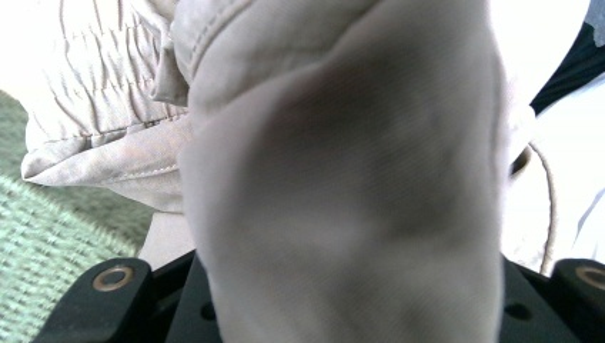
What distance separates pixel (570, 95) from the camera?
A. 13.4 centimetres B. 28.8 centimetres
B. 28.8 centimetres
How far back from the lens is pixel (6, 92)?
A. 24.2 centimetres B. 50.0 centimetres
A. 24.2 centimetres
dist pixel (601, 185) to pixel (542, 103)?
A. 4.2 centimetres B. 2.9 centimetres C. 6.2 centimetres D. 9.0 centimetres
D. 9.0 centimetres
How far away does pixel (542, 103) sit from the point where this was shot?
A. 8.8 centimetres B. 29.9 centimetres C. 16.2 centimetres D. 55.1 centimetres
B. 29.9 centimetres
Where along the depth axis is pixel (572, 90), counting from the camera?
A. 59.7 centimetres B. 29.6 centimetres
B. 29.6 centimetres
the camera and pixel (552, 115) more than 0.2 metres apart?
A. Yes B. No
A. Yes
